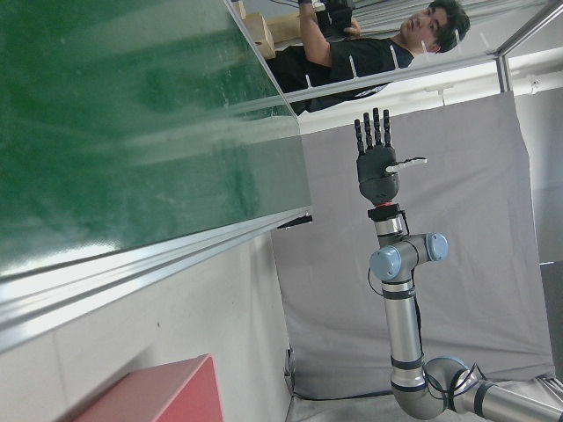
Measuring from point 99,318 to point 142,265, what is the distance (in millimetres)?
342

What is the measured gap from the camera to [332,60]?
1.72 metres

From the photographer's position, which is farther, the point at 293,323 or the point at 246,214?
the point at 293,323

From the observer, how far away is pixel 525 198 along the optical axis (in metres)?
1.40

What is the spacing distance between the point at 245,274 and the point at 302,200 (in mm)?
272

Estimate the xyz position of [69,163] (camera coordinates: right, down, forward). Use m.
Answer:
(-0.075, -0.017, 0.142)

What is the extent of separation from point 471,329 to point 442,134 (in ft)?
2.28

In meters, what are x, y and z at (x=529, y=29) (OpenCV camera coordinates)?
(0.718, -0.529, 1.177)

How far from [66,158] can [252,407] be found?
3.165ft

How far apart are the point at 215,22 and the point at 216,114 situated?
114 mm

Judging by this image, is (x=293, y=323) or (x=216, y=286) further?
(x=293, y=323)

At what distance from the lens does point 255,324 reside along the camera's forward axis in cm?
113.1

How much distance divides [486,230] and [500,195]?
0.13 metres

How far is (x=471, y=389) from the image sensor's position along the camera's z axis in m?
1.03

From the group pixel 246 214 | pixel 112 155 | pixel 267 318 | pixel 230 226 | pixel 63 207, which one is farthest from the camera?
pixel 267 318

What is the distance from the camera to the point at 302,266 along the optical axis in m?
1.53

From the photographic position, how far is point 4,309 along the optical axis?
109mm

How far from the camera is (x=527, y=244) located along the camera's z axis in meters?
1.40

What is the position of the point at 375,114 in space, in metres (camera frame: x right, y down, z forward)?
(0.261, -0.271, 1.146)

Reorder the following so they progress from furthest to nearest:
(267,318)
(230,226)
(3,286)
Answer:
(267,318) → (230,226) → (3,286)

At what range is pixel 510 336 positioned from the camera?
1419 mm

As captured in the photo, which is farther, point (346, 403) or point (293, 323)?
point (293, 323)

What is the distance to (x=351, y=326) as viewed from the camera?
151.1 cm
